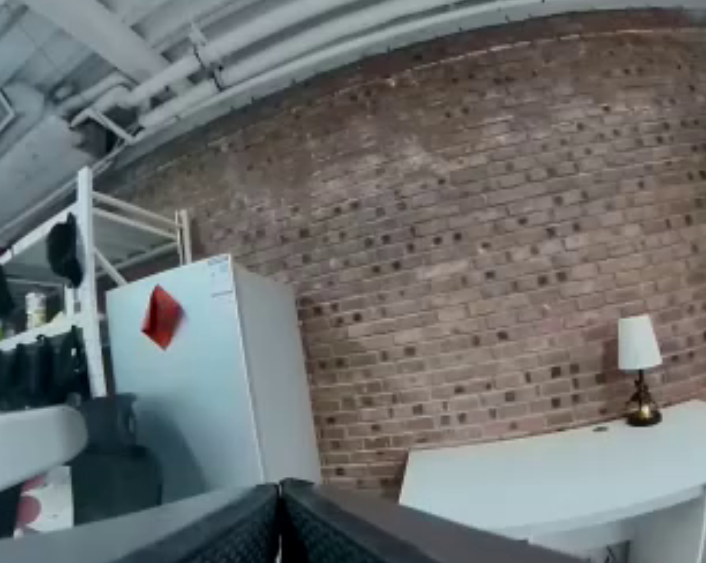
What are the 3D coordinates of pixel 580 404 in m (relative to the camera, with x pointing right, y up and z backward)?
(0.899, -0.455, -1.235)

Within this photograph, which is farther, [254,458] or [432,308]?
[432,308]

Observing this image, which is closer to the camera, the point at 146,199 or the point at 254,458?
the point at 254,458

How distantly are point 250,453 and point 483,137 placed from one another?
146.4 cm

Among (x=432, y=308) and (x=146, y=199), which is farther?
(x=146, y=199)

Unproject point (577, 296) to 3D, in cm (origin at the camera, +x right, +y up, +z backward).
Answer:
(87.7, -4.6, -128.9)

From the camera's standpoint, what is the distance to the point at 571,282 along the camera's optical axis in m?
1.300

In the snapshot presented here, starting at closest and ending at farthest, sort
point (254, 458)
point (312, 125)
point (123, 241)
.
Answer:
point (254, 458)
point (123, 241)
point (312, 125)

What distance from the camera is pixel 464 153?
143.1cm

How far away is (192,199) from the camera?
164.9cm

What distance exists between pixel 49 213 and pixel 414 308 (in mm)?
2411

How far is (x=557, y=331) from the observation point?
1288 millimetres

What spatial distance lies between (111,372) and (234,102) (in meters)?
1.442

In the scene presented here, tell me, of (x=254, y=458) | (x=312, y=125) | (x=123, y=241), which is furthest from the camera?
(x=312, y=125)

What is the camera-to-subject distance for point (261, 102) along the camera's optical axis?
64.64 inches

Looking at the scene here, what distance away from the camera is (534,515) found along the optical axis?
0.736 metres

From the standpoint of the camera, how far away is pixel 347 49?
1410 mm

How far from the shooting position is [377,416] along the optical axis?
4.488 ft

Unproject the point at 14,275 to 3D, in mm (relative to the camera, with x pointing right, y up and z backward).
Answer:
(-1613, 63, -1206)

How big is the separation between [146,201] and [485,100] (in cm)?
177.1

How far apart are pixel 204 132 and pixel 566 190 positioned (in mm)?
1729

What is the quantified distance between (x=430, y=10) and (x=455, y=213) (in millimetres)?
920

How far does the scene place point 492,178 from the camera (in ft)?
4.588
